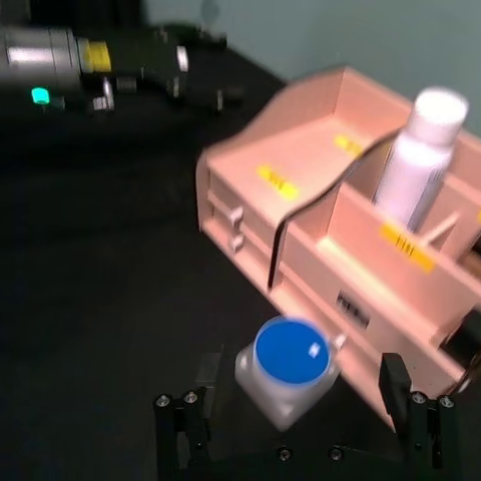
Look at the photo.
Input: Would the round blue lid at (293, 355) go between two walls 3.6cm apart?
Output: no
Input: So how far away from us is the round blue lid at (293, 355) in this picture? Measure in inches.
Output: It's 10.6in away.
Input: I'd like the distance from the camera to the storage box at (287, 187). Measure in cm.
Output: About 35.0cm.
